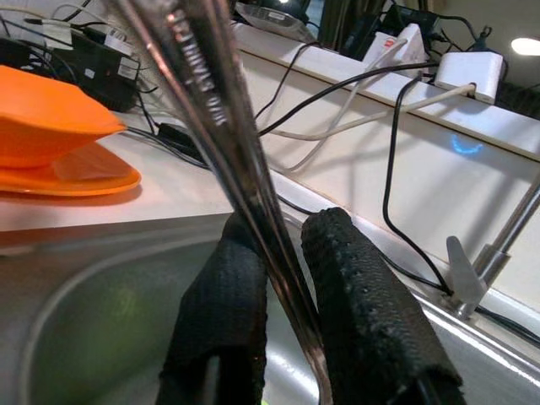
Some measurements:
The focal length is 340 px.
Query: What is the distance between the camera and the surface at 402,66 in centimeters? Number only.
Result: 44.5
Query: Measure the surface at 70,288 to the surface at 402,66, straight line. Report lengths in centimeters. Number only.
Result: 44.9
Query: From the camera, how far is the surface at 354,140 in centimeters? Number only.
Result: 50.1
